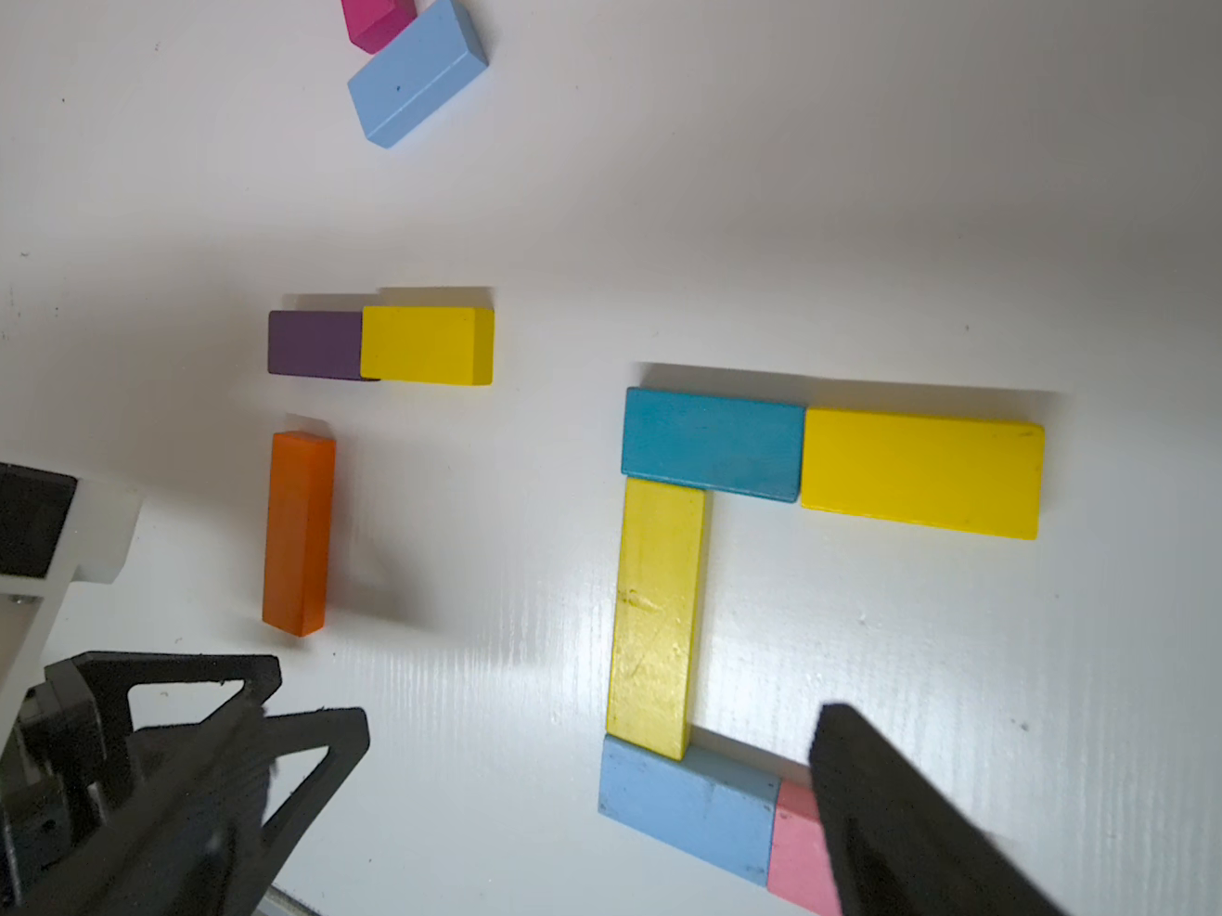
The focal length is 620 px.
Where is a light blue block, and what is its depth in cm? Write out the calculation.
Position in the image: (433, 57)
Endpoints: (359, 119), (472, 24)
Apparent span = √((472 − 359)² + (119 − 24)²) = 148 px
Actual span ≈ 6.1 cm
Distance = focal length × actual span / apparent span = 620 × 6.1 / 148 = 25.6 cm
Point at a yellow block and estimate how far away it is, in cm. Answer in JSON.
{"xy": [953, 474], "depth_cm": 17.7}
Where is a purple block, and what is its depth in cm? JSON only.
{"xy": [315, 339], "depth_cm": 28.9}
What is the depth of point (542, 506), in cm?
24.9
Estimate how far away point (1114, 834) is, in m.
0.174
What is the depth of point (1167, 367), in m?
0.167
